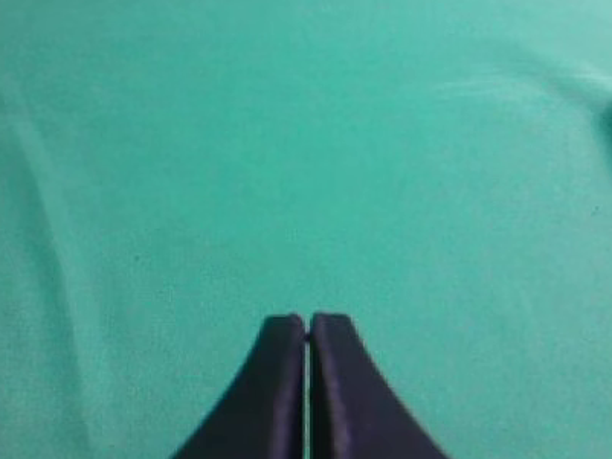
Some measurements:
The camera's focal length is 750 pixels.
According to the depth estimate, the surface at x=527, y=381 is 10.3 inches from the camera.
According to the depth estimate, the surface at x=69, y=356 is 11.1 inches from the camera.
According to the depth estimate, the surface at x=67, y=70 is 16.2 inches from the camera.
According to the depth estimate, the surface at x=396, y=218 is 12.6 inches from the camera.
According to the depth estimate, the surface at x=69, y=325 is 11.5 inches from the camera.
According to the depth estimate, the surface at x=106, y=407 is 10.4 inches from the camera.
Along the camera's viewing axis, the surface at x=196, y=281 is 11.9 inches out.
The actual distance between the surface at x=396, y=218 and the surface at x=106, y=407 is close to 5.4 inches.
